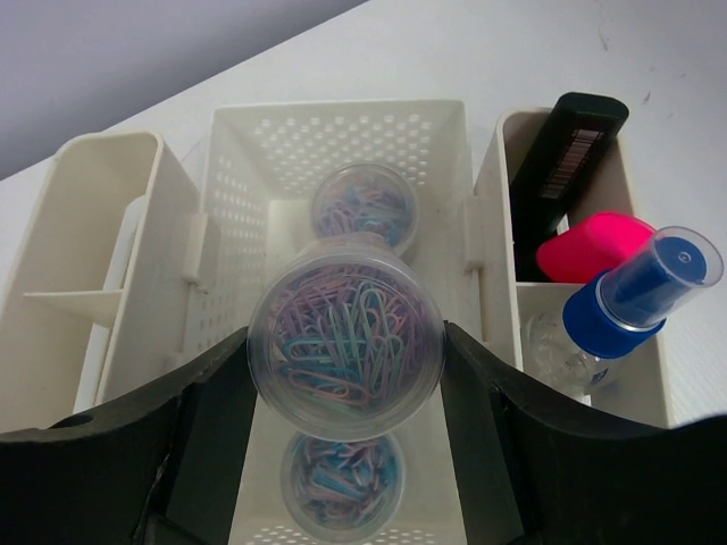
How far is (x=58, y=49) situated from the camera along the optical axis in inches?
11.93

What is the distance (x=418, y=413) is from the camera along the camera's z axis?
0.836 feet

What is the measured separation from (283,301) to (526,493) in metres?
0.081

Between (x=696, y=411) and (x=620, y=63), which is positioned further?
(x=620, y=63)

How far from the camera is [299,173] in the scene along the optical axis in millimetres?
264

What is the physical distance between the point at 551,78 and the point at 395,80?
0.111 m

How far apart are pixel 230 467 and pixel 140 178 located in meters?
0.121

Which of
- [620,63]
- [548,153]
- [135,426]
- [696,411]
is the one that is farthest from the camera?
[620,63]

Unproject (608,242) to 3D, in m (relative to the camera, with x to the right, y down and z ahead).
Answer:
(0.070, -0.010, 0.128)

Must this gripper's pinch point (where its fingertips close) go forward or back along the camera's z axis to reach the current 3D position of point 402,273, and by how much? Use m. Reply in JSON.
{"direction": "back", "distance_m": 0.022}

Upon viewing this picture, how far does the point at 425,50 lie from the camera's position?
0.331 meters

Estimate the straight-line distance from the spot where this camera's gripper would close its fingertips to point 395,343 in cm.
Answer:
2.7

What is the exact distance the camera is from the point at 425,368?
0.128 metres

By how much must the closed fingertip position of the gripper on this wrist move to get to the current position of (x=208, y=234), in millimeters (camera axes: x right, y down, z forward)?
(-59, -36, 35)

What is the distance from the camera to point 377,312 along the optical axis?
0.126 meters

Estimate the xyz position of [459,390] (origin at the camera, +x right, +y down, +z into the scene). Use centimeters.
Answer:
(2.4, 2.9, 11.3)

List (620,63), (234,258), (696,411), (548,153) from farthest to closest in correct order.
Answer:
(620,63) → (696,411) → (234,258) → (548,153)

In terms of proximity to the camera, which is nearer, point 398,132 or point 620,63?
point 398,132

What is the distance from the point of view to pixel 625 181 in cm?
14.9

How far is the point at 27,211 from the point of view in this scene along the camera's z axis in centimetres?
31.9

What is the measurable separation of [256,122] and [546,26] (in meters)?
0.246

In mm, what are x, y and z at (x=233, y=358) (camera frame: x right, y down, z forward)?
(-34, 21, 114)

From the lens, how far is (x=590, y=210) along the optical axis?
0.166 meters

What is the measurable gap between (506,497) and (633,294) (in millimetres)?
65

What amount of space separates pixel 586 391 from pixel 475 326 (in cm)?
4.4

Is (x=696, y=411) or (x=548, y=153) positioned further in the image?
(x=696, y=411)

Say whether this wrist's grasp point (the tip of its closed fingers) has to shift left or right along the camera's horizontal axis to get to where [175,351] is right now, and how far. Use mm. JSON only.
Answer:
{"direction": "left", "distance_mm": 66}
